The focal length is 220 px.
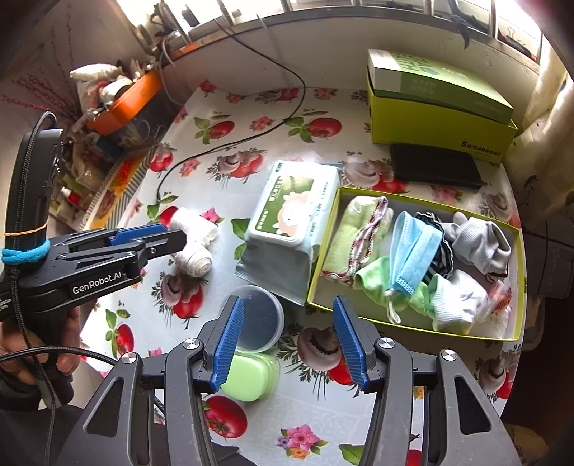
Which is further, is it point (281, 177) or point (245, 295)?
point (281, 177)

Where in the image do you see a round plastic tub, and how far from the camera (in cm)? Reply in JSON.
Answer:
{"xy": [259, 319], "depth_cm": 20.7}

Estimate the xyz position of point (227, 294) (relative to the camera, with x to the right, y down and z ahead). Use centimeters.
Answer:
(-8.0, 7.0, 28.9)

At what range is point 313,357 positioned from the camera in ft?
0.753

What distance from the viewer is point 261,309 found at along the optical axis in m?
0.210

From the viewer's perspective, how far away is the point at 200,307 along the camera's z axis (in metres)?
0.292

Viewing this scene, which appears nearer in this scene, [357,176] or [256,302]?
[256,302]

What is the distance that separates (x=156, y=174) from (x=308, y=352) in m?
0.485

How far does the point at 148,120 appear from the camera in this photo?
499 mm

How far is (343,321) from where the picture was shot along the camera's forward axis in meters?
0.096

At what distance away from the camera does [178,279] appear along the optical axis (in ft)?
1.057

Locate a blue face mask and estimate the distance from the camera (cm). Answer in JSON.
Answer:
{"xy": [413, 251], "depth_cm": 19.4}

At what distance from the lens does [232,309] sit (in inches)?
4.10

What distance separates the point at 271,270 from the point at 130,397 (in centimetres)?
20.9

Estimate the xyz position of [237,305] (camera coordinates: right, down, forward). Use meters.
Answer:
(-0.025, 0.032, 0.109)

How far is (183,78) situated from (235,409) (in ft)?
2.498

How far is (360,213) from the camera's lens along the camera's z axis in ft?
0.820

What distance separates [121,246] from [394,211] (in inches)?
11.52

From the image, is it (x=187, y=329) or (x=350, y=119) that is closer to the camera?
(x=187, y=329)

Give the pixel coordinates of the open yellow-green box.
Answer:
[413, 324]
